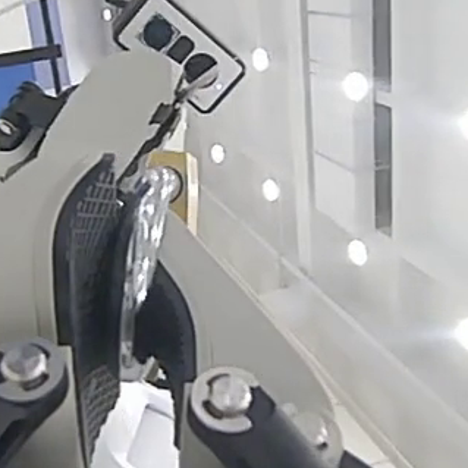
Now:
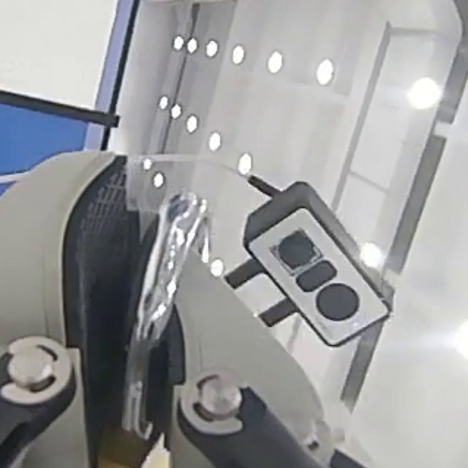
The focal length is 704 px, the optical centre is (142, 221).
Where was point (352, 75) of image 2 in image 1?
out of view
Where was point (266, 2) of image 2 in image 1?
out of view
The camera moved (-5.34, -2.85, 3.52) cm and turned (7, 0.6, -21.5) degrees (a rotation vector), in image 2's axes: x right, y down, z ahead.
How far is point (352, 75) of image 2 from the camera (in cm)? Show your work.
Same point in image 1: out of view, so can't triangulate
Depth by eye ≈ 946.6 cm
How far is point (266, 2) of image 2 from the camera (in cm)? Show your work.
Same point in image 1: out of view, so can't triangulate
Depth by eye ≈ 1074.6 cm
